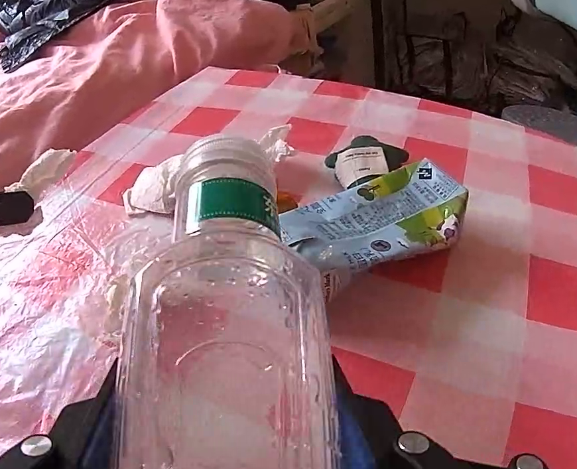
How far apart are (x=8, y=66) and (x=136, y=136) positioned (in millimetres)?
394

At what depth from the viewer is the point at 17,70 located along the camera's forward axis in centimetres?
51.7

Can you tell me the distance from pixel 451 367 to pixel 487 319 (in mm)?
39

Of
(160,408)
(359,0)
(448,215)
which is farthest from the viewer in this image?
(359,0)

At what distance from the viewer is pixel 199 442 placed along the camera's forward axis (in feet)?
0.250

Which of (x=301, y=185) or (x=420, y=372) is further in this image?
(x=301, y=185)

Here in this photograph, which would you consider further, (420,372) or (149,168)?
(149,168)

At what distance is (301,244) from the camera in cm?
19.3

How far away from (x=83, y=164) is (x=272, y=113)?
0.633 feet

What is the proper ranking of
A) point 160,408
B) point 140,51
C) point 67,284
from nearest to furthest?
point 160,408 < point 67,284 < point 140,51

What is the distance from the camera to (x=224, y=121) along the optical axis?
0.389m

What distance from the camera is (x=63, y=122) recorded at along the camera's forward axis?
388mm

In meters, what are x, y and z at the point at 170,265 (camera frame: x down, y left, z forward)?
(0.008, 0.032, 0.107)

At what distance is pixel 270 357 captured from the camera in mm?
91

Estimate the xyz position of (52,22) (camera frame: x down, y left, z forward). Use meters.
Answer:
(-0.398, 0.405, 0.578)

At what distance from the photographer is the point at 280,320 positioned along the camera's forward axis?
0.097 m

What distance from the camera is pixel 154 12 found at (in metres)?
0.594

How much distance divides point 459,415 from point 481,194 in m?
0.172

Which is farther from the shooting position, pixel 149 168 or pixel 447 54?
pixel 447 54

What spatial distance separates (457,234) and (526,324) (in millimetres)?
65

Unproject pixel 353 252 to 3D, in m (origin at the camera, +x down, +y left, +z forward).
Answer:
(0.008, -0.032, 0.199)

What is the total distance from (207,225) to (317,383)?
0.054 metres

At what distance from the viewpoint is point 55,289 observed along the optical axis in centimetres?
24.7
